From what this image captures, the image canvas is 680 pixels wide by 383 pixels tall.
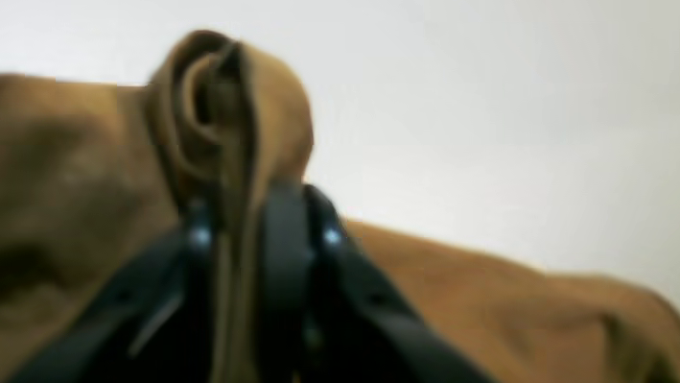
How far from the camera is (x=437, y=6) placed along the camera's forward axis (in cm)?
32.6

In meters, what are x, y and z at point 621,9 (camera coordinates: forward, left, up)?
(0.417, -0.191, 0.124)

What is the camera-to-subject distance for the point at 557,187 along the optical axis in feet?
1.060

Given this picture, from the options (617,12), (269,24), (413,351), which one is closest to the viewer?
(413,351)

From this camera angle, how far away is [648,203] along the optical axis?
0.359 meters

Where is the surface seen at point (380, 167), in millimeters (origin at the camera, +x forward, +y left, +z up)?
(265, -18, 11)

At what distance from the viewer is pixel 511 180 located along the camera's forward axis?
30.7 centimetres

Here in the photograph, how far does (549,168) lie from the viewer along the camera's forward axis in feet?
1.065

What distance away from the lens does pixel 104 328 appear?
0.070m

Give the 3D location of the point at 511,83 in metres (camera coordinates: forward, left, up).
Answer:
(0.333, -0.097, 0.061)

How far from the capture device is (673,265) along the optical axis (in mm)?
354

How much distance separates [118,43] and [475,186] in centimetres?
19.0

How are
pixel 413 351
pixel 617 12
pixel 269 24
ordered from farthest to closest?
pixel 617 12 > pixel 269 24 > pixel 413 351

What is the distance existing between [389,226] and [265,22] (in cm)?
11.5

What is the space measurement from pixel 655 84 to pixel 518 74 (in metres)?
0.126

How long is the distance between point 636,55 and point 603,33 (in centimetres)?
3.0

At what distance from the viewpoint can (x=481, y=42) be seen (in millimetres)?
333

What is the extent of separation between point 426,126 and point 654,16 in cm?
24.9

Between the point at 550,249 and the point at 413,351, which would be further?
the point at 550,249

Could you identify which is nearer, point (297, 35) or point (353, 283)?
point (353, 283)

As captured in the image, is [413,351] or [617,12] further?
[617,12]

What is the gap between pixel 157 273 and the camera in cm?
8.6

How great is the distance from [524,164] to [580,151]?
4.9 cm
